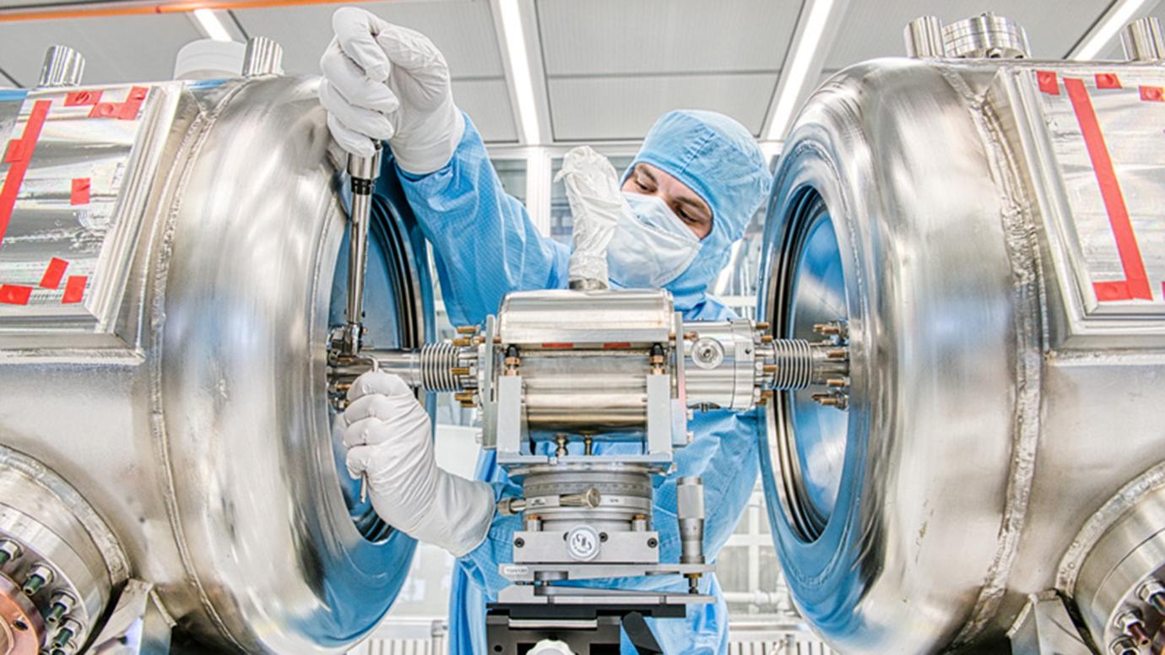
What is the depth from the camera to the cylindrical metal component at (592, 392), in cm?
81.8
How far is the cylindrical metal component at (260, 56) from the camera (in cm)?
96.8
